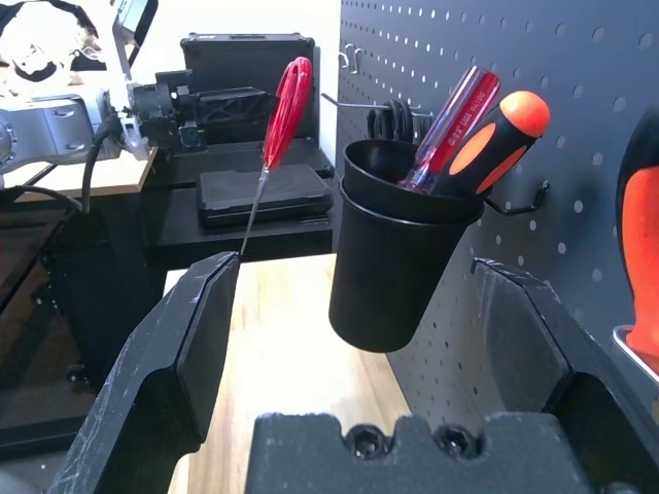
Give me the direct distance from the surface at (450, 43) to the surface at (21, 380). Report lengths in centimeters. Return JSON.
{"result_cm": 139.7}
how far between the surface at (69, 225) and the surface at (492, 399)
Report lengths in centimeters. Return JSON.
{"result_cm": 92.8}
Distance of the surface at (93, 377) from the lens (centimeters)? Return JSON.
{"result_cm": 105.8}
What's the spatial distance between the surface at (206, 222) and the surface at (93, 377) (centimeters)? Return JSON.
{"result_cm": 51.8}
How far does the surface at (182, 248) lie from the point of view of this shot (centimeters)? Return JSON.
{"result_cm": 93.4}
